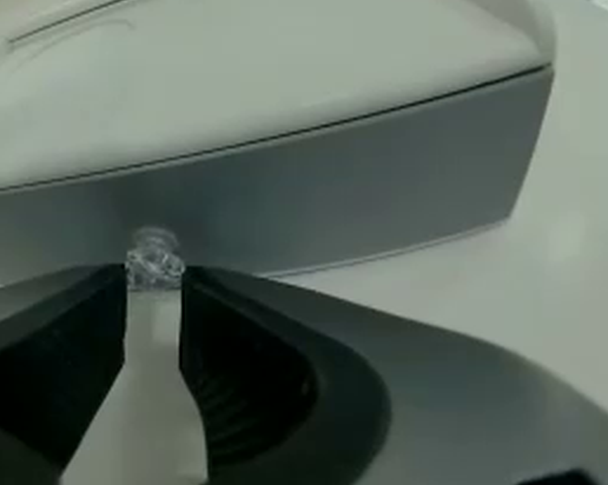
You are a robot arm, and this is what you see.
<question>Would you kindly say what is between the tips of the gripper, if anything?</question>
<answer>A small clear knob</answer>
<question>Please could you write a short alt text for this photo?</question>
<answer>A gripper's two dark jaws reach toward the front of a piece of furniture with a pale top.</answer>
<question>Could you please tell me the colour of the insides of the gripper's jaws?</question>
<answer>Black</answer>
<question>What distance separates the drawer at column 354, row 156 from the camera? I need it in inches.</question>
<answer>3.7 in.</answer>
